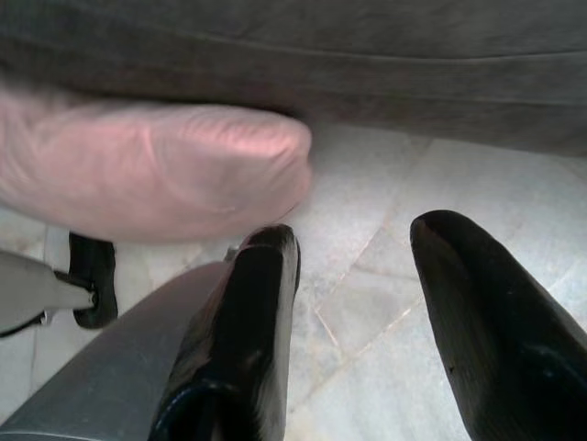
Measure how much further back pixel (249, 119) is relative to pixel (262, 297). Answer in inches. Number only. 8.5
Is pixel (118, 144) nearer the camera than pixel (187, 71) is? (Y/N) N
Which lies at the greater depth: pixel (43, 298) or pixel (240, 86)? pixel (43, 298)
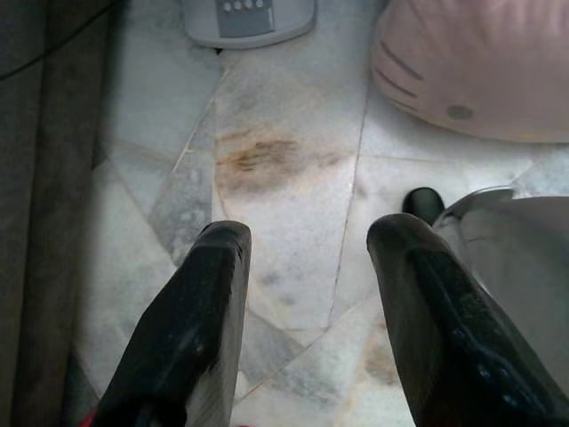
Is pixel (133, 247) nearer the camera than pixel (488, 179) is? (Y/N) N
